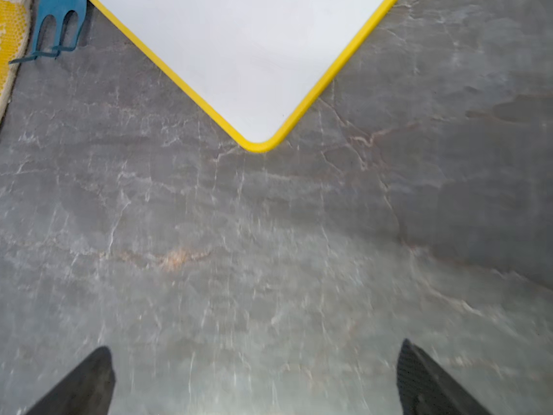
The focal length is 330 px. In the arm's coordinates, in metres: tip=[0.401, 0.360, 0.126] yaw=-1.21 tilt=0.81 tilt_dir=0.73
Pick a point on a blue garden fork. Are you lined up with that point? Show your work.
Blue garden fork: pixel (60, 8)
Where the gripper would land if it went straight down: (317, 328)
Offset right in the image ≈ -0.244 m
Offset up in the image ≈ 0.273 m
Image right, in the arm's axes = (cos(yaw), sin(yaw)) = (cos(-1.21), sin(-1.21)) = (0.353, -0.936)
Image up, in the arm's axes = (-sin(yaw), cos(yaw)) = (0.936, 0.353)
Move = offset right * image right + offset up * image up = -0.244 * (0.353, -0.936) + 0.273 * (0.936, 0.353) = (0.169, 0.325) m
New position = tip + move = (0.401, 0.360) + (0.169, 0.325) = (0.570, 0.685) m
Length of the move = sqrt(0.169^2 + 0.325^2) = 0.366 m
Lined up (within 0.02 m)? 0.366 >= 0.02, so no
